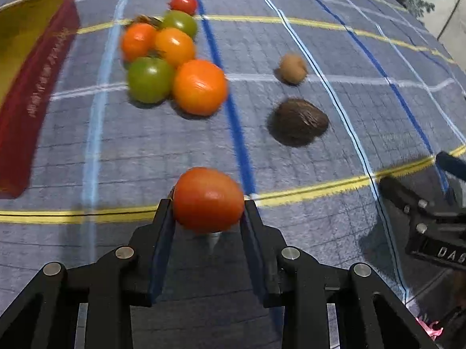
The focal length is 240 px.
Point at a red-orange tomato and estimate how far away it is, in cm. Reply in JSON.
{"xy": [208, 198], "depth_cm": 9.9}
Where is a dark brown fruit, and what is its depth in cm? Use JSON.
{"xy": [299, 122], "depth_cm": 15.5}
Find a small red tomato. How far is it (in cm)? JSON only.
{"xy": [183, 3], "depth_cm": 24.0}
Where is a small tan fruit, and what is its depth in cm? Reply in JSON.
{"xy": [293, 68], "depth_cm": 19.3}
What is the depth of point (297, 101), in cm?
16.4
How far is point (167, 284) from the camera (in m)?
0.12
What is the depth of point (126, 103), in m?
0.18
